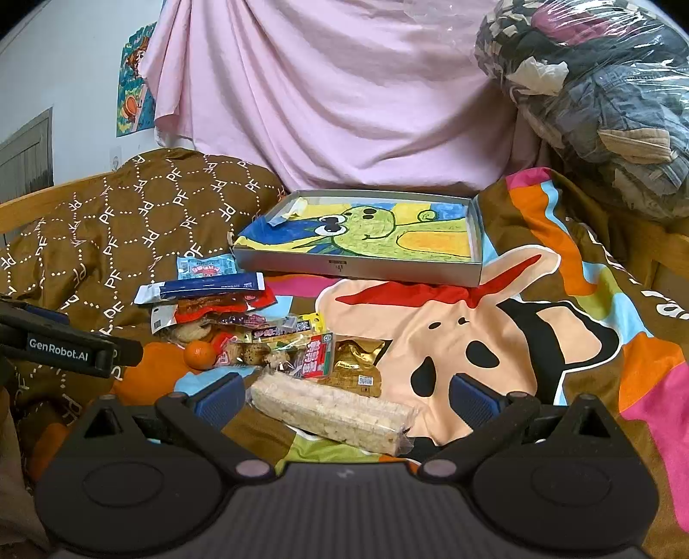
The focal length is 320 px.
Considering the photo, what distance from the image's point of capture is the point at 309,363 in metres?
0.322

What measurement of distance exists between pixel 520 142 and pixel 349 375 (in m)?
0.637

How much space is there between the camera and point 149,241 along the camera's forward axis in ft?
1.483

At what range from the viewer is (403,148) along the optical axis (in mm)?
618

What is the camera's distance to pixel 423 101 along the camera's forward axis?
58.8cm

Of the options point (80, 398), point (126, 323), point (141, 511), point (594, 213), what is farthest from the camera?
point (594, 213)

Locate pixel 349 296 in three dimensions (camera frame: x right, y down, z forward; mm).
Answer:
(3, -1, 412)

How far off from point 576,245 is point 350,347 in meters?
0.371

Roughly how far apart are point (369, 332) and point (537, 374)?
8.11 inches

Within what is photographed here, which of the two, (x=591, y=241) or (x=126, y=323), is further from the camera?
(x=591, y=241)

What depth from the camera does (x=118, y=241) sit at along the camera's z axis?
1.390 ft

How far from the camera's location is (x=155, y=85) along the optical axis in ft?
1.892

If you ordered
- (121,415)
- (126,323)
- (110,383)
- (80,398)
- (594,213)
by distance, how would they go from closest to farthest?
(121,415) < (80,398) < (110,383) < (126,323) < (594,213)

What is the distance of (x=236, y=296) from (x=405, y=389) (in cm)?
23.9

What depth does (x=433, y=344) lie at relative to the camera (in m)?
0.322

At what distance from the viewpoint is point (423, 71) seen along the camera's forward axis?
564mm

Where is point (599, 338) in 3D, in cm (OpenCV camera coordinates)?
(22.0, 3.5, 21.2)

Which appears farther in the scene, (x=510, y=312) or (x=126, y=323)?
(x=126, y=323)

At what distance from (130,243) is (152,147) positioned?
522mm

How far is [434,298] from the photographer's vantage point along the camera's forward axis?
0.376 meters

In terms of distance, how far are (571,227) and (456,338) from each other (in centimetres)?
31.9

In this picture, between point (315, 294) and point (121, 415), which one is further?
point (315, 294)

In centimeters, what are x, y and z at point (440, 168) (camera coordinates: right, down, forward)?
(19.9, -27.5, 61.5)
